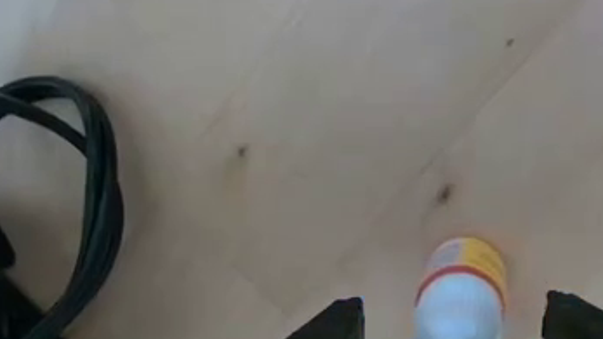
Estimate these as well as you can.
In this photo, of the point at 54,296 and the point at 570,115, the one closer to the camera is the point at 570,115.
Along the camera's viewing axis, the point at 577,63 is 11.6 centimeters out.
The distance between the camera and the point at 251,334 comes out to 15.9 centimeters.
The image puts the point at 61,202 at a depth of 16.9 centimeters.
